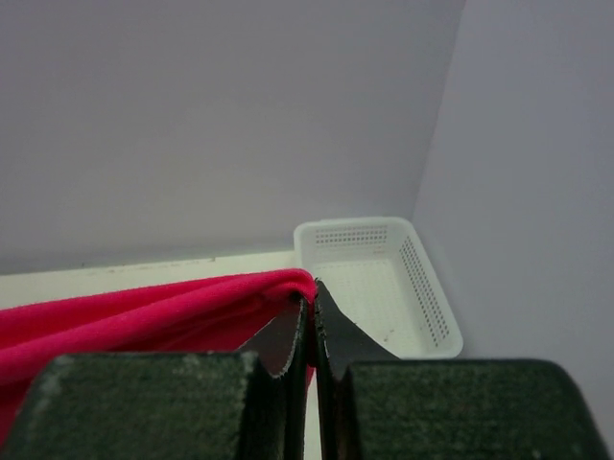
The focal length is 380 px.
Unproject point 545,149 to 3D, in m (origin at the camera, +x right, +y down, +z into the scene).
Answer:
(0.301, -0.114, 0.487)

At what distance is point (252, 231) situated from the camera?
89.2cm

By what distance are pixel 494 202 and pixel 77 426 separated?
0.654m

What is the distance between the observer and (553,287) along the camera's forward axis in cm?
49.5

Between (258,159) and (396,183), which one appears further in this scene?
(396,183)

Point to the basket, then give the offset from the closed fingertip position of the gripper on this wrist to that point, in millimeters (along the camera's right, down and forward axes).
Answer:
[379,283], offset (145, 87, 692)

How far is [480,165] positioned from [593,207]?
229 mm

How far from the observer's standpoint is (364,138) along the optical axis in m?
0.770

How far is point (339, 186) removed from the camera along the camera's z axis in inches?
33.11

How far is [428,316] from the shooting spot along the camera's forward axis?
72.9 cm

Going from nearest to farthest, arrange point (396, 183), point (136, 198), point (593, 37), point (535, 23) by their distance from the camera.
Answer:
1. point (593, 37)
2. point (535, 23)
3. point (136, 198)
4. point (396, 183)

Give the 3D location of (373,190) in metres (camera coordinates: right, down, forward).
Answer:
(0.134, -0.104, 0.861)

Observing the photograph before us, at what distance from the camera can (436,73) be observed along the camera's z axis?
2.290ft

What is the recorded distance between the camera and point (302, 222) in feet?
2.945

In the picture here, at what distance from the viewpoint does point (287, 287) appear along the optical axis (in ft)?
0.437

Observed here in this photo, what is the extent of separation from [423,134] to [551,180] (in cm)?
34.0

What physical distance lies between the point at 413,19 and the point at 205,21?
0.342 m

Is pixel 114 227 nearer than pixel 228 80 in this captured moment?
No

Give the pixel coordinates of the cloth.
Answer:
(163, 316)
